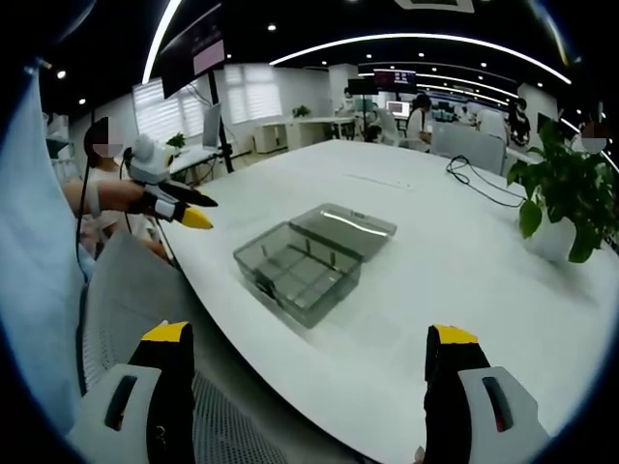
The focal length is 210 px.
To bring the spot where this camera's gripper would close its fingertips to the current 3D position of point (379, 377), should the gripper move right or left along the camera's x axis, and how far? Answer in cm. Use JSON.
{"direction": "right", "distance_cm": 7.1}

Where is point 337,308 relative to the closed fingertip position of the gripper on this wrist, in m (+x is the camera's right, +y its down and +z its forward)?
(0.031, 0.034, 0.132)

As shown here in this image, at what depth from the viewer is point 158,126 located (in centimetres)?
305.7

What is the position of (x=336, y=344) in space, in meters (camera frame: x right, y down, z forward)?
(0.030, 0.127, 0.215)

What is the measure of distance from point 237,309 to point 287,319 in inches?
3.03

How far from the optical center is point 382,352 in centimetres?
19.8

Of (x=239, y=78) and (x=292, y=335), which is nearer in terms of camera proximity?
(x=292, y=335)

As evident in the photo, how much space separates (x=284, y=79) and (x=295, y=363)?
6148 millimetres

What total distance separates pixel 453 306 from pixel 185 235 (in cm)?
57.8

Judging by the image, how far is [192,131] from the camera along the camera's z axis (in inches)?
143.10

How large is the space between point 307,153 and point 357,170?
0.415m

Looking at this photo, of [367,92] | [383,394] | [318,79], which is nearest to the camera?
[383,394]

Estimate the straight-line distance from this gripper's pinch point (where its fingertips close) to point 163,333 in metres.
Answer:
0.094

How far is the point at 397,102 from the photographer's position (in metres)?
2.167

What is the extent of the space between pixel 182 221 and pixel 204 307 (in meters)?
0.136

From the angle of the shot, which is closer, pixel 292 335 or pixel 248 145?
pixel 292 335

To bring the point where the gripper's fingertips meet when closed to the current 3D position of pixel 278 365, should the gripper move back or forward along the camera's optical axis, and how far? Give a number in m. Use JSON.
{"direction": "forward", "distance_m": 0.072}

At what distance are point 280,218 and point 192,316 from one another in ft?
0.937

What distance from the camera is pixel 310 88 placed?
16.221 ft

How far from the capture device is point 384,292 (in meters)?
0.269

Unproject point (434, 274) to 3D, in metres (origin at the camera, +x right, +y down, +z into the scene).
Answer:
(0.199, 0.060, 0.280)

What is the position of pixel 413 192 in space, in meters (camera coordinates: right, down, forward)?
(0.293, -0.124, 0.521)

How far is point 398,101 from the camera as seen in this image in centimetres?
214.7

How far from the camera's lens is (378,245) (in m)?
0.312

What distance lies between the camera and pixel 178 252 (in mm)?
394

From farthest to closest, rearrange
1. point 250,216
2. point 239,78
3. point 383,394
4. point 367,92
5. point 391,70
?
point 239,78 → point 367,92 → point 391,70 → point 250,216 → point 383,394

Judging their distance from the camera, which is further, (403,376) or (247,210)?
(247,210)
